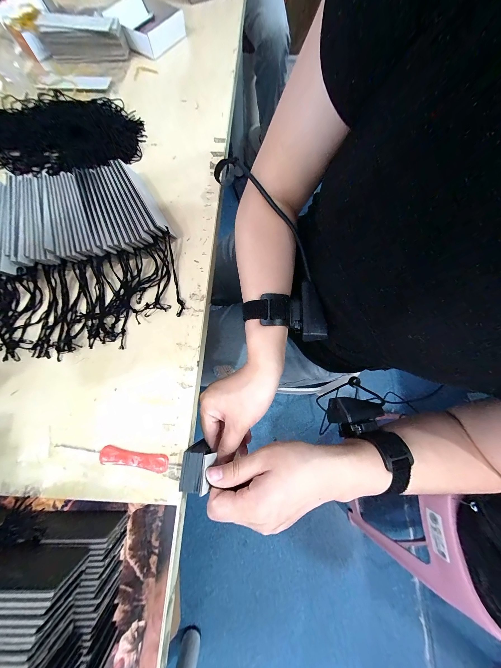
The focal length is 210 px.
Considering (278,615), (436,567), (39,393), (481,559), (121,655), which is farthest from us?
(278,615)

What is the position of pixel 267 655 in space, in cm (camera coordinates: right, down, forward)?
(5.6, 105.5, 70.2)

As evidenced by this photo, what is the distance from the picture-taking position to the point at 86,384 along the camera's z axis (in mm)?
226

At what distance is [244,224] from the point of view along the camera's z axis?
0.821ft

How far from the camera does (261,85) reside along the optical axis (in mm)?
911

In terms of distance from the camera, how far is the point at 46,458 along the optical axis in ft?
0.680

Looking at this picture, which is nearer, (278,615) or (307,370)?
(307,370)

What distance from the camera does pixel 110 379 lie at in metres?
0.228

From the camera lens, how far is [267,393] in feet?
0.739

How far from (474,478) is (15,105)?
0.808 m

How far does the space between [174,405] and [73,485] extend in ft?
0.371

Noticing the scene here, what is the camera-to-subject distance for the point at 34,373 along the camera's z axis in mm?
229

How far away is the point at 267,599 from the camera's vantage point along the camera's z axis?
0.757 meters

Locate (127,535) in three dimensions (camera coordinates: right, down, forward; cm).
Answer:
(-10.9, 17.9, 19.0)

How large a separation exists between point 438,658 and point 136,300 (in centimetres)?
140.7

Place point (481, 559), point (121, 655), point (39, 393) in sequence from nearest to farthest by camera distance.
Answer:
point (121, 655) → point (39, 393) → point (481, 559)

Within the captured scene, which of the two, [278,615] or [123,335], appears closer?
[123,335]

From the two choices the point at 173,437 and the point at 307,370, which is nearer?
the point at 173,437

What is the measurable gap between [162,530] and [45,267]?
306mm

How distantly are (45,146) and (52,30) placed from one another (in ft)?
0.779

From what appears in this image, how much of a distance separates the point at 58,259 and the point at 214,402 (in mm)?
241

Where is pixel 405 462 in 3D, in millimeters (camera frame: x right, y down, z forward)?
(154, 127, 212)

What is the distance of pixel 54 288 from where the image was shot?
0.837 ft
